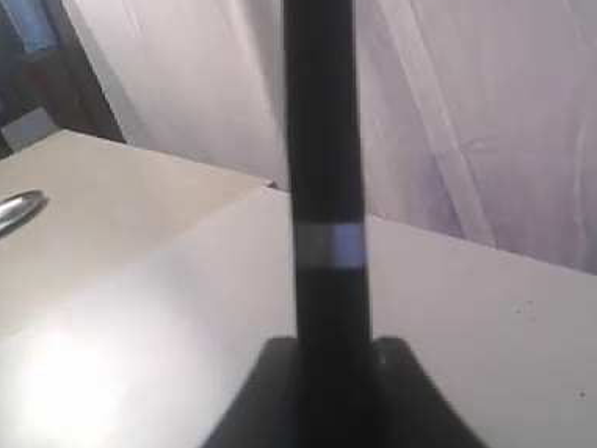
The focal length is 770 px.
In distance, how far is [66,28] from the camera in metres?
2.273

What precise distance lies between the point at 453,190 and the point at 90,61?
59.36 inches

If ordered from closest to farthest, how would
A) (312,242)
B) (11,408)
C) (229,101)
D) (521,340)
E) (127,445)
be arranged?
1. (312,242)
2. (521,340)
3. (127,445)
4. (11,408)
5. (229,101)

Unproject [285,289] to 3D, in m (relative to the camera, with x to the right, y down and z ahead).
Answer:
(-0.015, 0.078, 0.935)

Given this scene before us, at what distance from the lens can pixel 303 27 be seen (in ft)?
0.334

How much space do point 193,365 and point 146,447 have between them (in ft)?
0.391

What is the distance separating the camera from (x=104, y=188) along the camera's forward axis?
164.4cm

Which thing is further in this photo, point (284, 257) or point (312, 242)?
point (284, 257)

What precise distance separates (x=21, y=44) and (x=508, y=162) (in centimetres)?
268.7

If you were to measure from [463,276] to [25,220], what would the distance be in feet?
3.736

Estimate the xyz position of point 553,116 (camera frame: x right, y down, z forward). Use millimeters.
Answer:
(268, -112, 799)

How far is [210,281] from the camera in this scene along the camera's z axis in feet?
3.396

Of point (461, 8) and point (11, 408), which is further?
point (11, 408)

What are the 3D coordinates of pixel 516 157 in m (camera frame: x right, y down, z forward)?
(0.252, -0.077, 0.885)

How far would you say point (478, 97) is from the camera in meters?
0.885

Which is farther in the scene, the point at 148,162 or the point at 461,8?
the point at 148,162

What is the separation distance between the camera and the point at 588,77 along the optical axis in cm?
73.3

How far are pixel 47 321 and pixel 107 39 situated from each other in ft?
3.510

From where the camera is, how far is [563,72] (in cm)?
75.8

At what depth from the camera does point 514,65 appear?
31.83 inches

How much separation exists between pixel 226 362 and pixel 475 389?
297 millimetres

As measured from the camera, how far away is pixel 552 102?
0.791 m

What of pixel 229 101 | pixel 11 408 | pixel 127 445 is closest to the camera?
pixel 127 445
